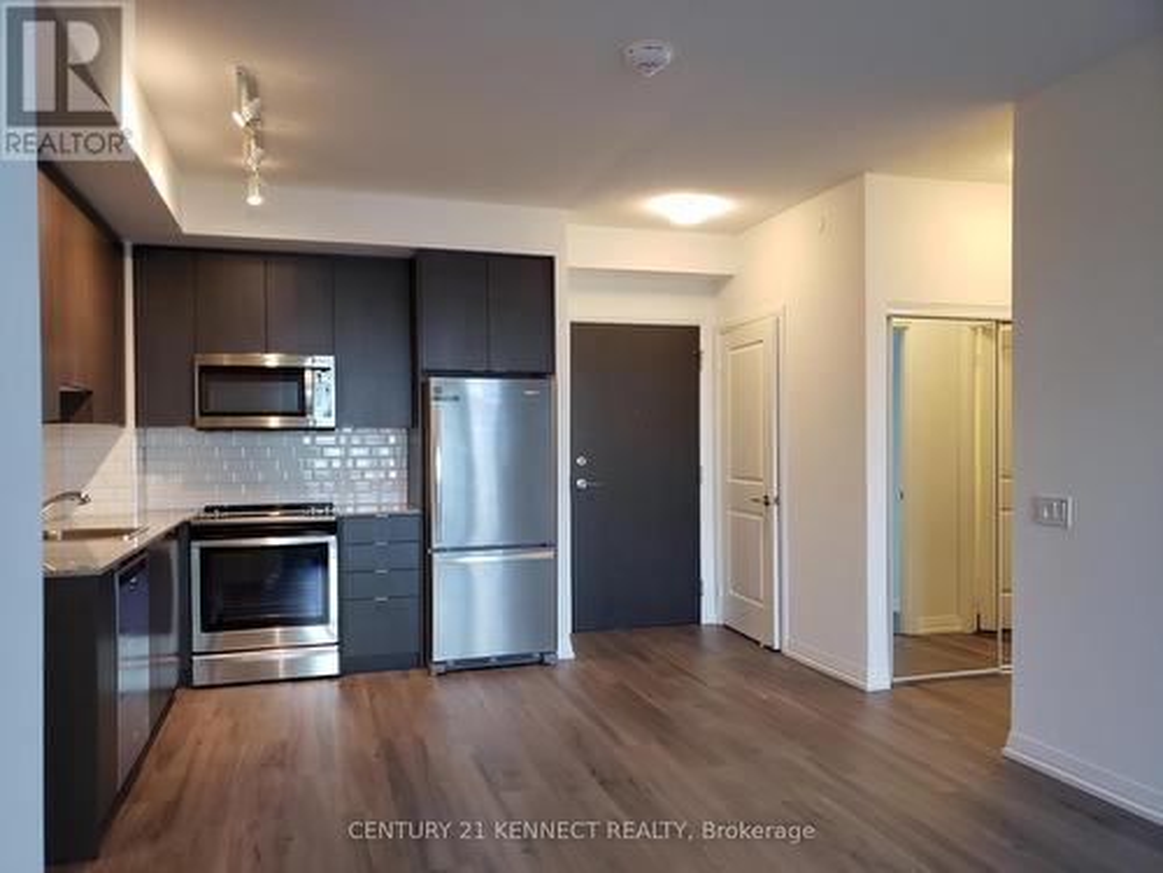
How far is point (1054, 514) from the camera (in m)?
3.243
